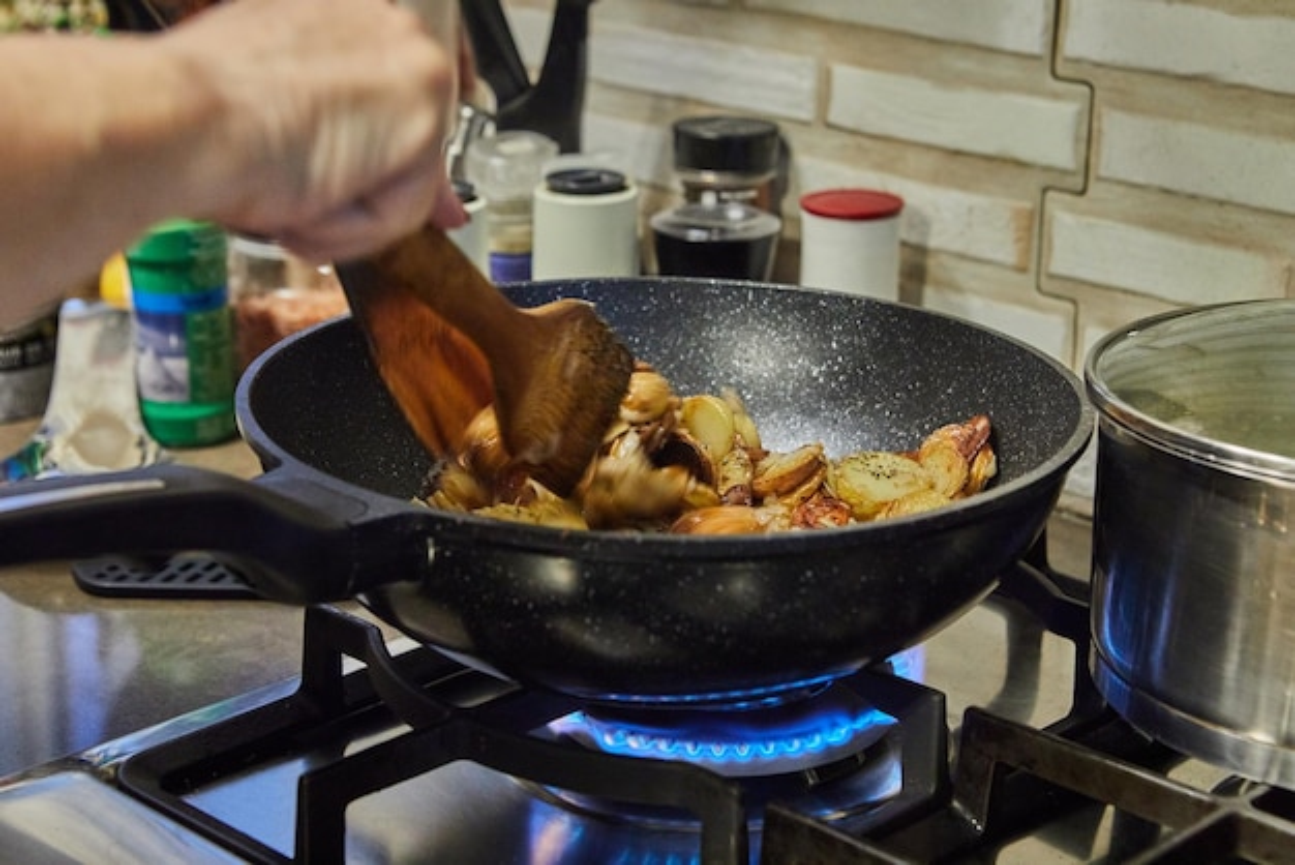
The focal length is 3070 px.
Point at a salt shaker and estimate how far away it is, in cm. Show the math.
Position in the image: (509, 195)
Opposite edges: (509, 131), (509, 280)
Span in pixels = 280 - 131 = 149 px
Real span ≈ 6.9 cm
Depth = focal length * real span / span in pixels = 3070 * 6.9 / 149 = 142.2 cm
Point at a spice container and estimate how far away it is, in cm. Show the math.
Position in the image: (183, 334)
Opposite edges: (176, 220), (191, 445)
Span in pixels = sqrt((191 - 176)^2 + (445 - 220)^2) = 225 px
Real span ≈ 10.0 cm
Depth = focal length * real span / span in pixels = 3070 * 10.0 / 225 = 136.4 cm
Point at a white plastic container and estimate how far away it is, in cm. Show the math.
Position in the image: (851, 241)
Opposite edges: (824, 191), (882, 299)
Span in pixels = sqrt((882 - 824)^2 + (299 - 191)^2) = 123 px
Real span ≈ 5.2 cm
Depth = focal length * real span / span in pixels = 3070 * 5.2 / 123 = 129.8 cm
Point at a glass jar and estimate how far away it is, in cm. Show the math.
Position in the image: (276, 294)
Opposite edges: (230, 299), (340, 288)
Span in pixels = sqrt((340 - 230)^2 + (299 - 288)^2) = 111 px
Real span ≈ 4.9 cm
Depth = focal length * real span / span in pixels = 3070 * 4.9 / 111 = 135.5 cm
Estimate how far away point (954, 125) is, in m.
1.305
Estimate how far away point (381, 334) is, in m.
1.036
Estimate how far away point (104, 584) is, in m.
1.192
